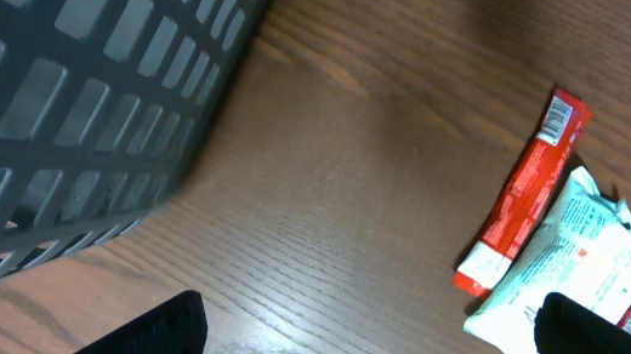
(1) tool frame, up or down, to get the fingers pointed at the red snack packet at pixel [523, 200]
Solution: down
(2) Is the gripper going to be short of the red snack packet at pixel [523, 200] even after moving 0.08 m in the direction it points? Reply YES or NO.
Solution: YES
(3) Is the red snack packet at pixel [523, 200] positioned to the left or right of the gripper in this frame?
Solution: right
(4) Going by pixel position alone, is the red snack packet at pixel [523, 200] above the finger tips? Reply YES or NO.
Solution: YES
